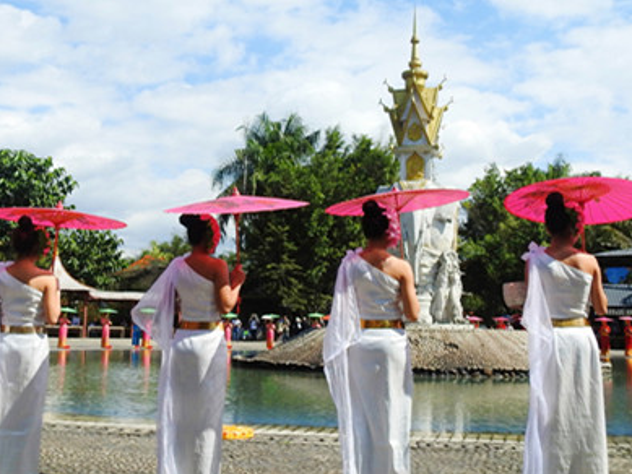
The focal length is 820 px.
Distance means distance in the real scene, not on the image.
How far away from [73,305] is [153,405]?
108ft

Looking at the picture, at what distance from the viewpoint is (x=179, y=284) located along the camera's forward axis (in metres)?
5.75

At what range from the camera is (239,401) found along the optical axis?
12.0 m

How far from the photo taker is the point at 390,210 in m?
6.09

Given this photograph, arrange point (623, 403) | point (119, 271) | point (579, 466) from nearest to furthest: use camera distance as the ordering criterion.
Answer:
point (579, 466) → point (623, 403) → point (119, 271)

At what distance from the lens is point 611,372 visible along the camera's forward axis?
19285mm

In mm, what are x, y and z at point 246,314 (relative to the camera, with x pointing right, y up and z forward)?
(-3576, -3933, 41899)

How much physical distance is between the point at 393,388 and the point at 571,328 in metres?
1.22

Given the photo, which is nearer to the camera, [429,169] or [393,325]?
[393,325]

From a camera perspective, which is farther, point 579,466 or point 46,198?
point 46,198

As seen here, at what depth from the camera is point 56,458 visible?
7097mm

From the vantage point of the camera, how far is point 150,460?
23.4ft

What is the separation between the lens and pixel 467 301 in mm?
42841

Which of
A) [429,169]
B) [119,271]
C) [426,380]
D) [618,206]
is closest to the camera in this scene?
[618,206]

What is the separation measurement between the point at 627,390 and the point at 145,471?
36.2ft

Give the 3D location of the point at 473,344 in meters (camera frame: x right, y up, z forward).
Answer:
(3.26, -2.23, 17.15)

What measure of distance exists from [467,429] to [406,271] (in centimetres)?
474

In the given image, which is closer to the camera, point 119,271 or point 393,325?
point 393,325

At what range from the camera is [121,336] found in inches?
1604

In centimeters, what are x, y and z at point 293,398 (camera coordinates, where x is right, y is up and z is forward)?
(-35, -244, 1248)

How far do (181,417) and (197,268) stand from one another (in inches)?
40.5

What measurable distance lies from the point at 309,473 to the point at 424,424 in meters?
3.63

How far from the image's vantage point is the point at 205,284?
5712 millimetres
